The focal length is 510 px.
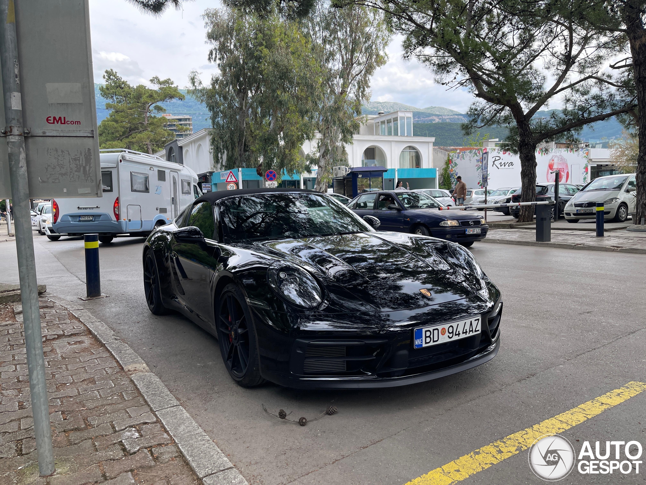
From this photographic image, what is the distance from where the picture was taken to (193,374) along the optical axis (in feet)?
12.7

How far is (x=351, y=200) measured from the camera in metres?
15.2

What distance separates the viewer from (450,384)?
3.41 meters

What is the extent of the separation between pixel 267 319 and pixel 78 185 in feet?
4.27

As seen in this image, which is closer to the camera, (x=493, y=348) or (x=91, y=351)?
(x=493, y=348)

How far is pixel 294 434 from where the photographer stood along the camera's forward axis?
2.85 meters

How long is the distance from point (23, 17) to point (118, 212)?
13.4 m

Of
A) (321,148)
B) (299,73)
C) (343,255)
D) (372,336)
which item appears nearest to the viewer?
(372,336)

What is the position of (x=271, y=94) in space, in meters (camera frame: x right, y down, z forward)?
(-2.95, -8.50, 29.19)

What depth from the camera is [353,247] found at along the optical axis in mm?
3850

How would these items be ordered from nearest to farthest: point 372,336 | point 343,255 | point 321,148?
point 372,336 < point 343,255 < point 321,148

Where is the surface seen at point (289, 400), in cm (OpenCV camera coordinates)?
(-22, 102, 327)

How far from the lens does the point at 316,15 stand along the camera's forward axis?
3319 cm

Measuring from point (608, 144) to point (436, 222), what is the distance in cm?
6176

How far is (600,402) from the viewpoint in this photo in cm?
304

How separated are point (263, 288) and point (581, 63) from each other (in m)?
18.0

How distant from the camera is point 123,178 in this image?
48.6 ft

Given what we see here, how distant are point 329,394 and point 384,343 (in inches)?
26.3

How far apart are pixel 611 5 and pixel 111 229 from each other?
15.2 metres

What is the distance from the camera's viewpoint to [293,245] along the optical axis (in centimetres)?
387

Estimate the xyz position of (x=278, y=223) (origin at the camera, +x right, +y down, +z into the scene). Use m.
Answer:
(-0.38, -0.16, 4.32)

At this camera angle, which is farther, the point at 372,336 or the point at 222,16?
the point at 222,16

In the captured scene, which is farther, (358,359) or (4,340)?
(4,340)
